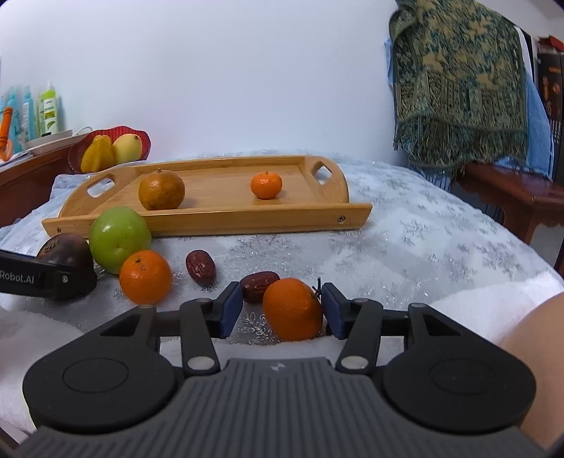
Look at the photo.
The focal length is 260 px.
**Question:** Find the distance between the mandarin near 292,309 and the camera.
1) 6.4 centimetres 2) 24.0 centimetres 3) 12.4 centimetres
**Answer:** 3)

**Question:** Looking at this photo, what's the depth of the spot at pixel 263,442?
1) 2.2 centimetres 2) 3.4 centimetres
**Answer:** 2)

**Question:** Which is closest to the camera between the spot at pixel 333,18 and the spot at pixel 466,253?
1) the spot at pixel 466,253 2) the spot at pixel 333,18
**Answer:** 1)

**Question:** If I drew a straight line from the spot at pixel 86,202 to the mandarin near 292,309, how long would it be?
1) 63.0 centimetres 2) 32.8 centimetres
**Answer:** 2)

